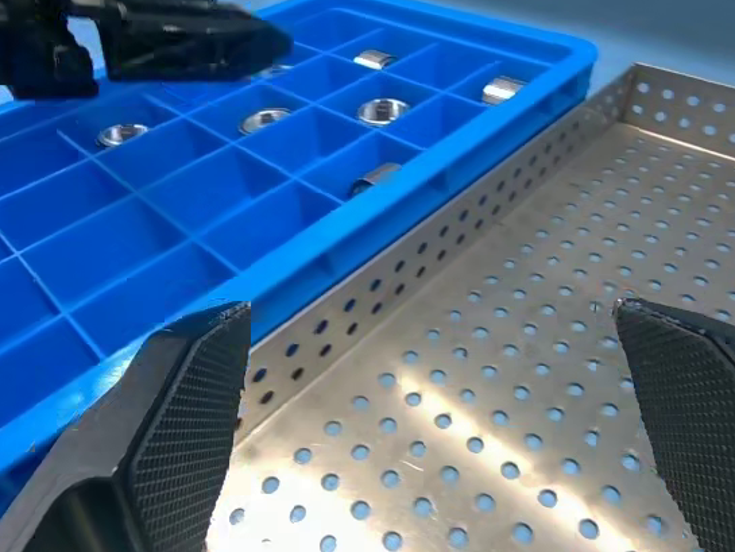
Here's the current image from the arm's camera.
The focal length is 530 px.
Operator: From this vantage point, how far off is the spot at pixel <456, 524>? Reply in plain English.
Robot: I'd say 18.8 cm.
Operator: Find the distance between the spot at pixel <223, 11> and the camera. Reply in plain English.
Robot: Roughly 21.5 cm.
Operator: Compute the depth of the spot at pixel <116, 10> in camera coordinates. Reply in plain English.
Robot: About 18.6 cm.
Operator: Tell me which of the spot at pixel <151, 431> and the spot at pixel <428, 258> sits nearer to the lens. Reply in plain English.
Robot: The spot at pixel <151, 431> is in front.
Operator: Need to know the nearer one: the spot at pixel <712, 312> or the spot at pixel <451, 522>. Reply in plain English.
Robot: That's the spot at pixel <451, 522>.
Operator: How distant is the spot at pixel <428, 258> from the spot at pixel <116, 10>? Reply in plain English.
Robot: 16.3 cm
